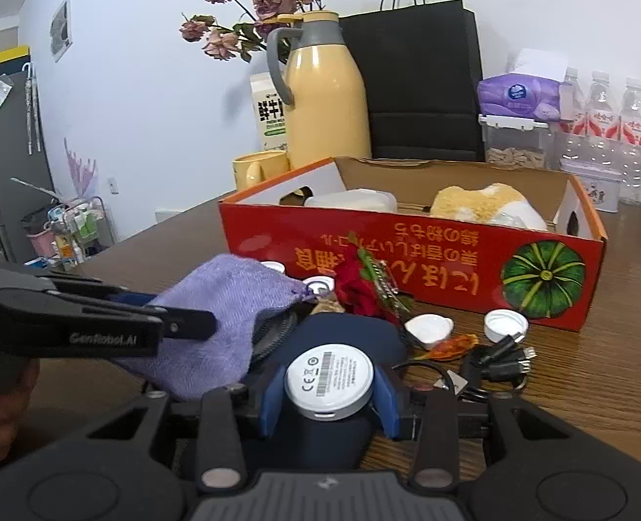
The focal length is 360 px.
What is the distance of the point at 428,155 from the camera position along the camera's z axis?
0.59 m

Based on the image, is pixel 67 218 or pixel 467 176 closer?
pixel 467 176

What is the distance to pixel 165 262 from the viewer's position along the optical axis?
1.381 ft

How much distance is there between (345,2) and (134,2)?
3.125 feet

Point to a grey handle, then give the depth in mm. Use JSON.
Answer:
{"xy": [274, 64], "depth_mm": 484}

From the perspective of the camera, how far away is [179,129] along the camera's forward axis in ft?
3.64

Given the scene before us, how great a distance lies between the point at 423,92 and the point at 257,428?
1.978ft

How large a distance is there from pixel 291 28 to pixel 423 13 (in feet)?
0.73

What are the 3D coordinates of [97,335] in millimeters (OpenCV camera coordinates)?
(-96, 30, 133)

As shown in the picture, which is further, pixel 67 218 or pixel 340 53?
pixel 67 218

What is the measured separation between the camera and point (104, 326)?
13.5 cm

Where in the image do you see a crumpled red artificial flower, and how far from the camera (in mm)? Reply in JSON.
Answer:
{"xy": [360, 283], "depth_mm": 227}

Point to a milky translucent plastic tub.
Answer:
(353, 201)

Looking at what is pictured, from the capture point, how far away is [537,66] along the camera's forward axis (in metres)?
0.45

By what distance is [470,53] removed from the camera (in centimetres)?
47.4

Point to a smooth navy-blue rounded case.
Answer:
(343, 339)

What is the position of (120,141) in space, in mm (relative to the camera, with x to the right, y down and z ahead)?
(-872, -532, 1354)

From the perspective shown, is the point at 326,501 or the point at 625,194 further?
the point at 625,194

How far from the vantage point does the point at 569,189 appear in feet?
1.10

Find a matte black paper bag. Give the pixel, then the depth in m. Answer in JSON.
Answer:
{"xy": [419, 81], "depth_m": 0.550}

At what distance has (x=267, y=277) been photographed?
10.32 inches

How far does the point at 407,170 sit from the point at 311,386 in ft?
1.25
